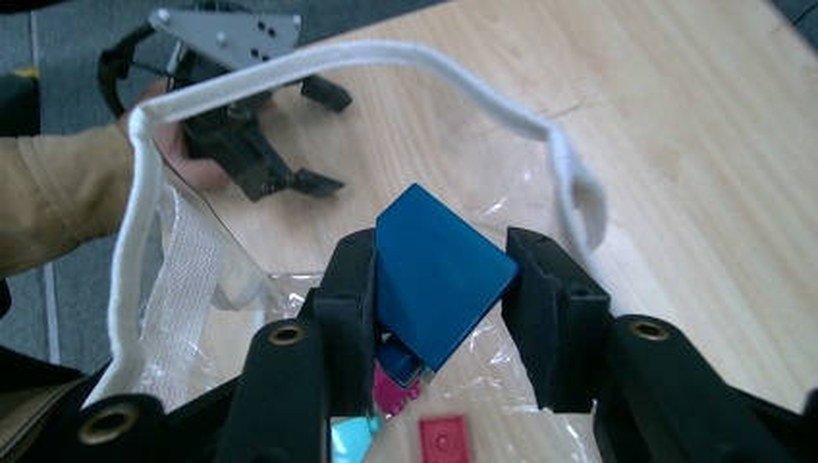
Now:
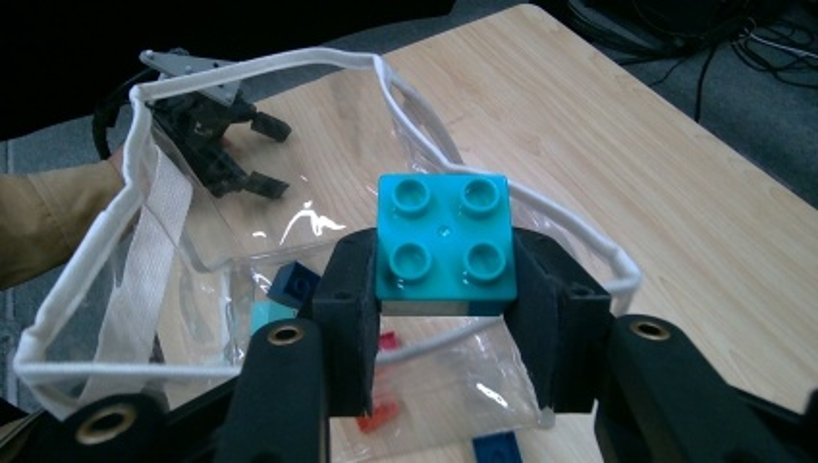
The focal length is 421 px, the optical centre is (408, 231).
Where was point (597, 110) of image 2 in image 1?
[766, 121]
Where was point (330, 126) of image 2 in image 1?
[402, 96]
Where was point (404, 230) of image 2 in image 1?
moved
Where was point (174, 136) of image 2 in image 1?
[201, 124]
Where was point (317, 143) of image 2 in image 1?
[383, 120]
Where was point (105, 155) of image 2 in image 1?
[115, 111]
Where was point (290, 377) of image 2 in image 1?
on the gripper
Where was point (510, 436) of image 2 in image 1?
out of view
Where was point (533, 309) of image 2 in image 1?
on the gripper
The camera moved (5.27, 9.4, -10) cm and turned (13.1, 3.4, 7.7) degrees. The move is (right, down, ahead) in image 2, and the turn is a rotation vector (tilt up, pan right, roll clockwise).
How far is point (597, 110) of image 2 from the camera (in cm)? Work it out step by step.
Match in image 1: (766, 121)
Lens distortion: small
Corrected for the turn = (766, 121) rotated by (-13.1, -3.4, -7.7) degrees = (701, 181)
Shift in x = 701 - 597 = 104 px
Pixels from centre = 701 - 408 = 293 px
Depth = (focal length × move right - pixels from centre × move ahead) / shift = (421 × 5.27 - 293 × (-10)) / 104 = (2218.67 - (-2930)) / 104 = 5148.67 / 104 = 49.5 cm
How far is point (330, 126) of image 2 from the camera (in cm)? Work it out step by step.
Match in image 1: (402, 96)
Lens distortion: small
Corrected for the turn = (402, 96) rotated by (-13.1, -3.4, -7.7) degrees = (367, 200)
Shift in y = 200 - 126 = 74 px
Pixels from centre = 200 - 231 = -31 px
Depth = (focal length × move down - pixels from centre × move ahead) / shift = (421 × 9.4 - (-31) × (-10)) / 74 = (3957.4 - 310) / 74 = 3647.4 / 74 = 49.3 cm
